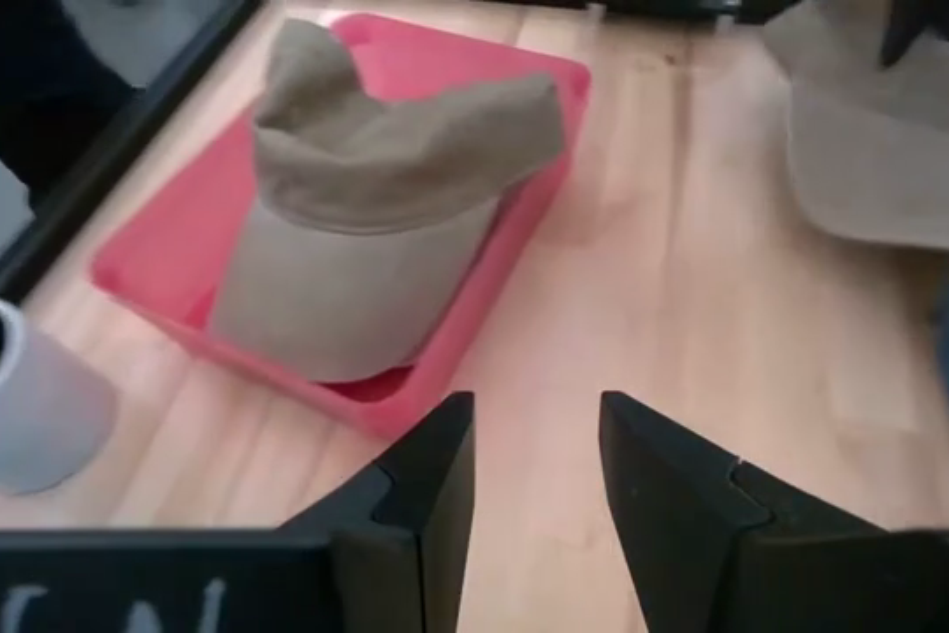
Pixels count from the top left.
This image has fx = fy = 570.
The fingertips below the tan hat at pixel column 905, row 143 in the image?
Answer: yes
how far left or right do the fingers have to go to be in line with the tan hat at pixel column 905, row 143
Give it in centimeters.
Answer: 24.1 to the right
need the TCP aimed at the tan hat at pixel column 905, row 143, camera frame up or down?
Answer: up
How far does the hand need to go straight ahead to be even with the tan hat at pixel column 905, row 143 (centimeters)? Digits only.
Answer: 26.1
